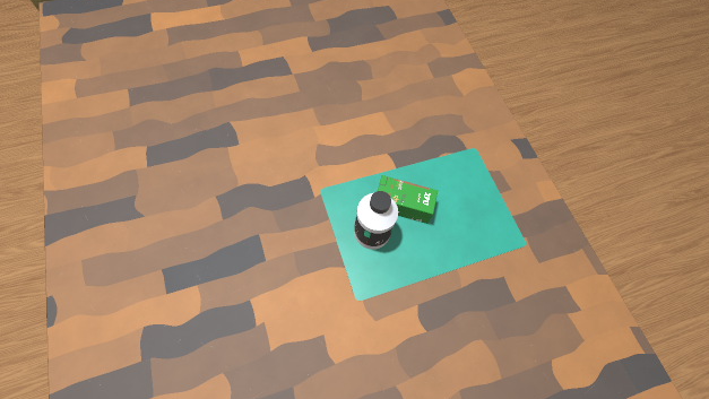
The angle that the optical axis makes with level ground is 65 deg.
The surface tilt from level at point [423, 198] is 0 deg.
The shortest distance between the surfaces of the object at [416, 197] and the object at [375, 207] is 1.0 cm.
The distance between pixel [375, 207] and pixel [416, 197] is 12.7 cm.
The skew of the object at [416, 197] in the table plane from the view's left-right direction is 15 deg.
